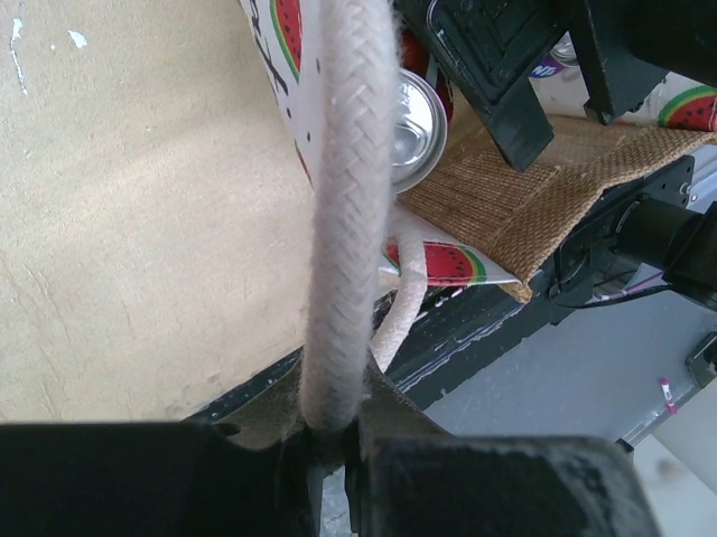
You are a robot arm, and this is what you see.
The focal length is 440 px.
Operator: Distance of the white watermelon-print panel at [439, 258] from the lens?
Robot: 18.4cm
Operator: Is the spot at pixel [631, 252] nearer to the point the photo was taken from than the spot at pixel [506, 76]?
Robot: No
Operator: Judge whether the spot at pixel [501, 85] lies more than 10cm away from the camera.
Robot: Yes
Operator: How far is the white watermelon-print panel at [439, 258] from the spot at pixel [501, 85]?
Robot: 7.1cm
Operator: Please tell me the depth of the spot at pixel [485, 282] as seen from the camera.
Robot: 18.0cm
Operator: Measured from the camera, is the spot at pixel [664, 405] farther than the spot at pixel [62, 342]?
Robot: Yes
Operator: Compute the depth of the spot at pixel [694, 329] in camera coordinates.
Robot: 69.2cm
